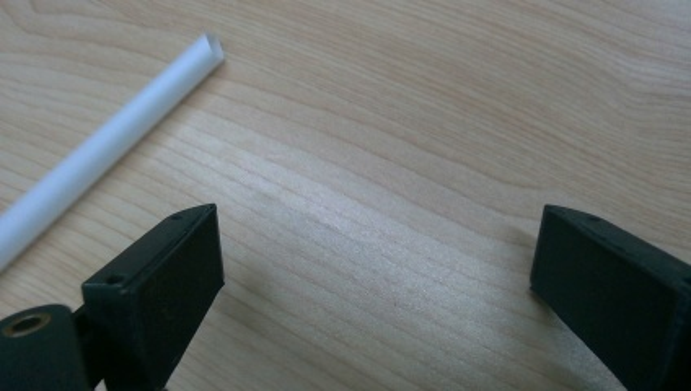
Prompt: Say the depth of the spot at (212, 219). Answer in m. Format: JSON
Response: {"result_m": 0.083}

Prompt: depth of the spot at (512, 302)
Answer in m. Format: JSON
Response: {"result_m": 0.097}

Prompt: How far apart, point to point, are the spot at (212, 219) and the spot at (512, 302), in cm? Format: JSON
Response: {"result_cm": 8.2}

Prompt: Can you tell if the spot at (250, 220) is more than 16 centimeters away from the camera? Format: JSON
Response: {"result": false}

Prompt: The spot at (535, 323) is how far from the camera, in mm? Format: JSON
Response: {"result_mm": 95}

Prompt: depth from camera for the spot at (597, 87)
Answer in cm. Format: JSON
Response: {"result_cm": 11.8}

